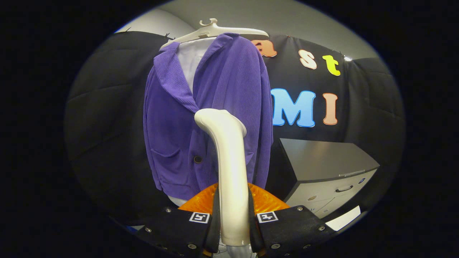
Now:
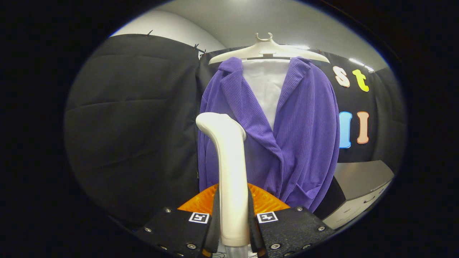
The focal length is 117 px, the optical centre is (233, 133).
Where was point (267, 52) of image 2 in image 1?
[202, 34]
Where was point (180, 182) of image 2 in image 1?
[147, 163]
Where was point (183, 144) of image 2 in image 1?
hidden
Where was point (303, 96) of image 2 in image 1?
[218, 62]
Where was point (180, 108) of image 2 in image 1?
[144, 92]
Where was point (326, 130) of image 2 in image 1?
[245, 90]
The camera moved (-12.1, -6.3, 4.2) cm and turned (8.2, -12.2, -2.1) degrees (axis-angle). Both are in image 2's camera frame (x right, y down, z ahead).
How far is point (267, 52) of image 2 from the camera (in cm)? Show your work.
In image 1: (202, 34)
Lens distortion: too large to triangulate
Estimated depth ≈ 24.1 cm
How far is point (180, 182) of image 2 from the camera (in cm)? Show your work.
In image 1: (147, 163)
Lens distortion: too large to triangulate
Estimated depth ≈ 75.3 cm
